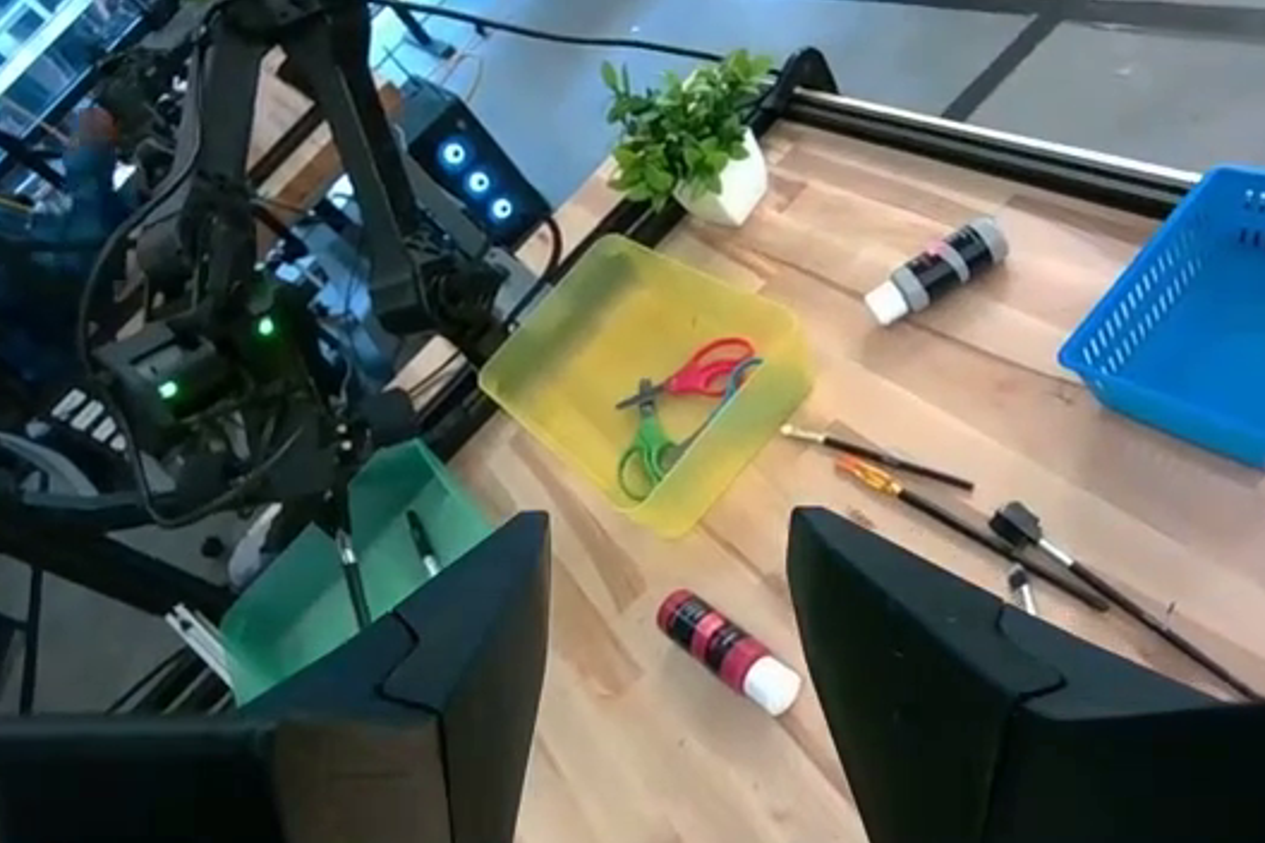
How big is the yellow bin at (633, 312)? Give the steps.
Real span ~ 20.2 cm
Edges: (573, 463), (730, 285)
Span in the image = sqrt((730 - 573)**2 + (463 - 285)**2) = 237 px
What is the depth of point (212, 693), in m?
0.792
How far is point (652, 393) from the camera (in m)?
0.666
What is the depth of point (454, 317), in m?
0.693
